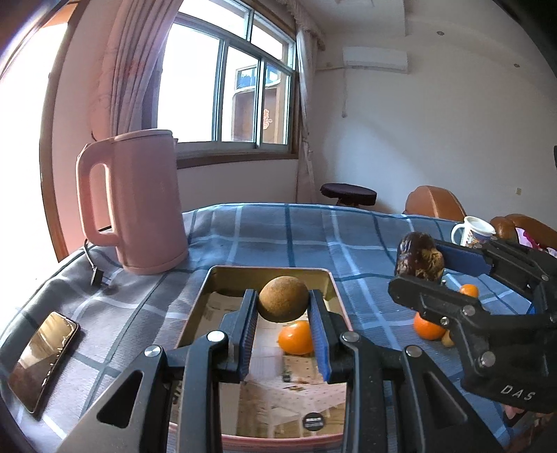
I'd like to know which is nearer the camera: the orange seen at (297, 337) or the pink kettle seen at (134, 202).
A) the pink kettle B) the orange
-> B)
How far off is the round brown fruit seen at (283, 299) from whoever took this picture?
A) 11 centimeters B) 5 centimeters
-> A)
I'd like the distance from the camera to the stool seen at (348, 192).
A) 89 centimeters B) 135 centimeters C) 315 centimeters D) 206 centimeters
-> D)
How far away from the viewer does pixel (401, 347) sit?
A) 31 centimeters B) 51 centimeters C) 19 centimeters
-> C)
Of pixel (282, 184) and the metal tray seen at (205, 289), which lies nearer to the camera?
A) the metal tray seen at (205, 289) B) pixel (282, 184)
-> A)
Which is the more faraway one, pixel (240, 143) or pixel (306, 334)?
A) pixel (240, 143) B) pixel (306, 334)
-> A)
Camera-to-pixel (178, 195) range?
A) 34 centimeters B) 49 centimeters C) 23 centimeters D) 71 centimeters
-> A)
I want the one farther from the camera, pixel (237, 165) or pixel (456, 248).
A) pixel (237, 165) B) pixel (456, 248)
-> A)
